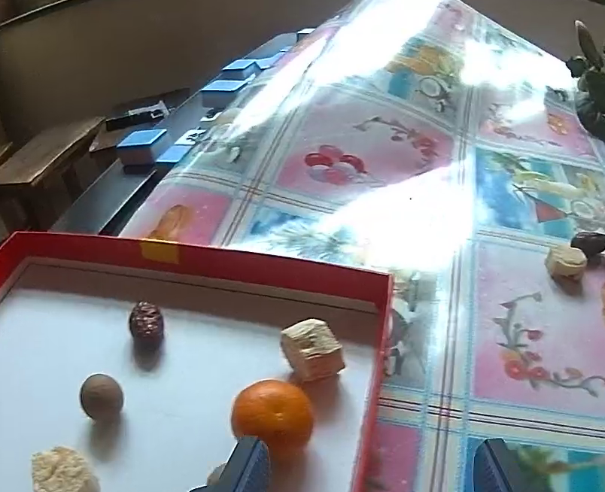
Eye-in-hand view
Comparing the spot at pixel x=258, y=198 with the spot at pixel x=335, y=415, the object at greater depth is the spot at pixel x=258, y=198.
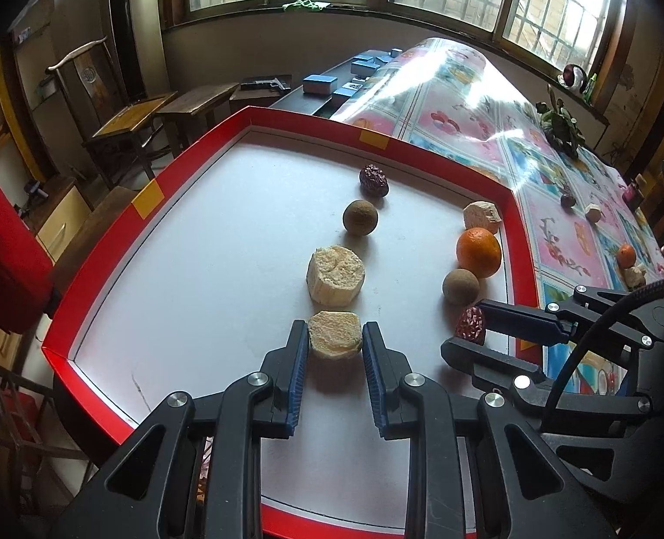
Comparing the spot at pixel x=451, y=362 with the spot at pixel x=135, y=212, the object at greater depth is the spot at pixel x=135, y=212.
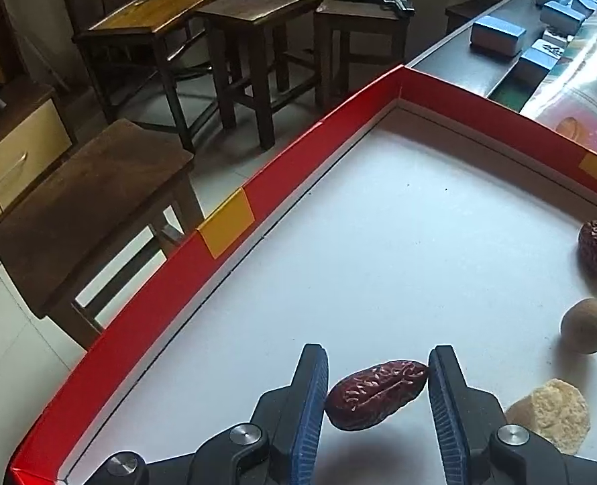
Comparing the spot at pixel x=351, y=477 with the spot at pixel x=52, y=180, the object at greater depth is the spot at pixel x=52, y=180.
